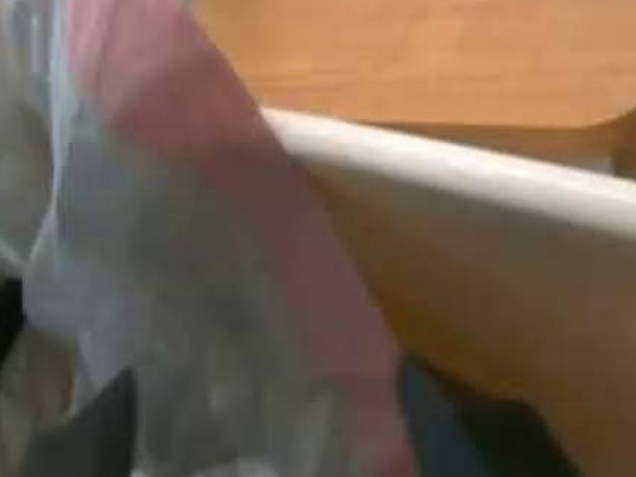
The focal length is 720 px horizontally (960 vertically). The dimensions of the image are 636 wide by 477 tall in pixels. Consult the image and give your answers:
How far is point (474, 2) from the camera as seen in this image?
0.455m

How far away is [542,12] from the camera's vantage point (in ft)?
1.372

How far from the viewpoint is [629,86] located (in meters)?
0.344

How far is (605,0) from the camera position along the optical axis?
0.405m

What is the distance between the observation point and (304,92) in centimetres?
43.8

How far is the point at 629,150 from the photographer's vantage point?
1.115ft

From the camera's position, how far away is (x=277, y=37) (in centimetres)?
51.4

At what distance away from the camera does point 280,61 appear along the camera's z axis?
483mm
